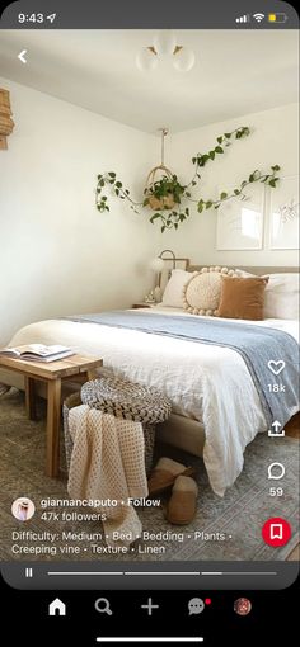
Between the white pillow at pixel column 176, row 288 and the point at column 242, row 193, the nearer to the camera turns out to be the point at column 242, row 193.
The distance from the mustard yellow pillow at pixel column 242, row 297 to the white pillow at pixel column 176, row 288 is 1.8 feet.
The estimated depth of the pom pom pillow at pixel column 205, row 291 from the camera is 11.6 feet.
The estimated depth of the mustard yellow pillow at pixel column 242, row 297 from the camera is 10.4 feet.
